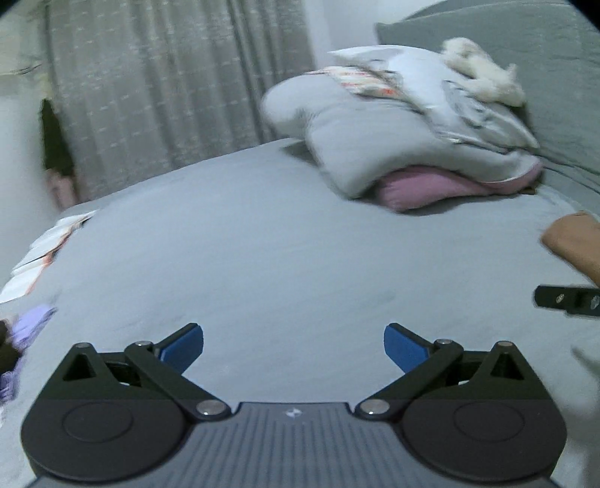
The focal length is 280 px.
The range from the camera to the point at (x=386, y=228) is 531 millimeters.
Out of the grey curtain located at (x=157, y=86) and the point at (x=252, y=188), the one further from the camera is the grey curtain located at (x=157, y=86).
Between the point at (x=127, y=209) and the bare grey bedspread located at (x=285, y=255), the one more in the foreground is the bare grey bedspread located at (x=285, y=255).
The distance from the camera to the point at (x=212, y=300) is 450 millimeters.
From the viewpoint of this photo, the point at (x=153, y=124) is 1988 millimeters away.
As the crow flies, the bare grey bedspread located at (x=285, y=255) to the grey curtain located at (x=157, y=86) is 2261 millimeters.
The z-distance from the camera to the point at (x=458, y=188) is 522 millimeters.
